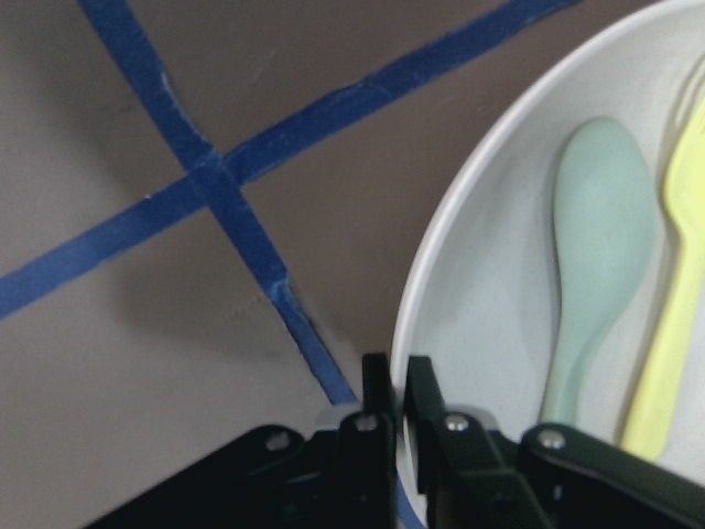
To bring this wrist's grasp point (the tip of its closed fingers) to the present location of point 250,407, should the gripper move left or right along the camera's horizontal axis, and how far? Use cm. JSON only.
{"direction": "left", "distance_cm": 4.8}

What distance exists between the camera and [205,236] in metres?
0.148

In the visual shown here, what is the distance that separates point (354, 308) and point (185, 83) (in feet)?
0.271

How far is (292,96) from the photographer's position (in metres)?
0.142

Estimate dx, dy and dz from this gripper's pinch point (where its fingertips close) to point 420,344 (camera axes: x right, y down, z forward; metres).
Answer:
(0.007, -0.013, 0.002)

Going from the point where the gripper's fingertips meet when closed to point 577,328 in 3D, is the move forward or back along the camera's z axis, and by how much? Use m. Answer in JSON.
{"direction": "forward", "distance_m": 0.029}

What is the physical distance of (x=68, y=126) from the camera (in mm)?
130

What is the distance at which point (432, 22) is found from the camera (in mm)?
145

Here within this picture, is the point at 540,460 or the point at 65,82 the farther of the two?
the point at 65,82

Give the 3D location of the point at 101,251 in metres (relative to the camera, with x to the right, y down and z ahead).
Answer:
(-0.072, -0.003, 0.142)

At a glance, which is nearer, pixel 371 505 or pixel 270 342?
pixel 371 505

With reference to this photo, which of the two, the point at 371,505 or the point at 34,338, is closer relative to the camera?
the point at 371,505

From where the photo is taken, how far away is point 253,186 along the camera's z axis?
147 mm

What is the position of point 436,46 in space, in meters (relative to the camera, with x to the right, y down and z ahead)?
(0.021, -0.062, 0.147)

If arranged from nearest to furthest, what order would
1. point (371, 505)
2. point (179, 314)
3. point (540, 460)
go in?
point (371, 505) < point (540, 460) < point (179, 314)

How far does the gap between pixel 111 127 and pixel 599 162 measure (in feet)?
0.474

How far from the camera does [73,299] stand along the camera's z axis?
14.4 cm

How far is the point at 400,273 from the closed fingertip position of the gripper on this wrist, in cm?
3.6

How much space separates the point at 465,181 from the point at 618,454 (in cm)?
8.3

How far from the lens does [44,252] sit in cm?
13.8

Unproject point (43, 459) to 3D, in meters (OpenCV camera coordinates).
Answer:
(-0.098, 0.060, 0.158)

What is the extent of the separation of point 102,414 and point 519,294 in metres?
0.140

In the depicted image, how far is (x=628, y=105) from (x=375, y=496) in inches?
5.57

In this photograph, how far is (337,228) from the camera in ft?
0.516

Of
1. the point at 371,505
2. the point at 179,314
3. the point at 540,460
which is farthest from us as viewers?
the point at 179,314

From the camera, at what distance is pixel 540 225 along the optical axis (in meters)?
0.172

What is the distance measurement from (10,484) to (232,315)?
8.6cm
